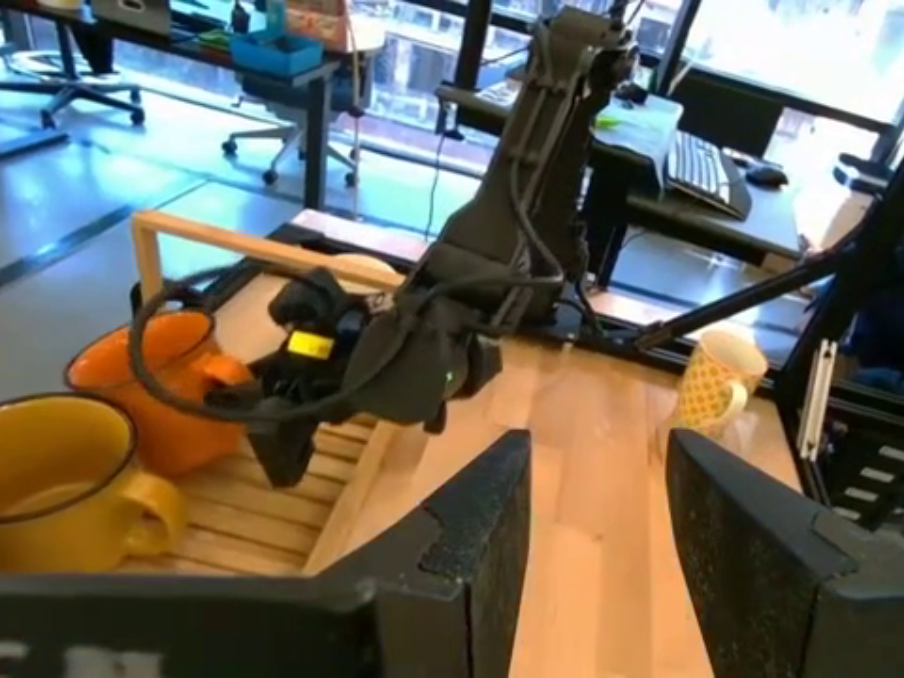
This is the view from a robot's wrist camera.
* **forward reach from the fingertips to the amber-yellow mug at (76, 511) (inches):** 9
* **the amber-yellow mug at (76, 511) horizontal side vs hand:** left
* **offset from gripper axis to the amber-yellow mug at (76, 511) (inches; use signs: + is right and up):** -12, -7
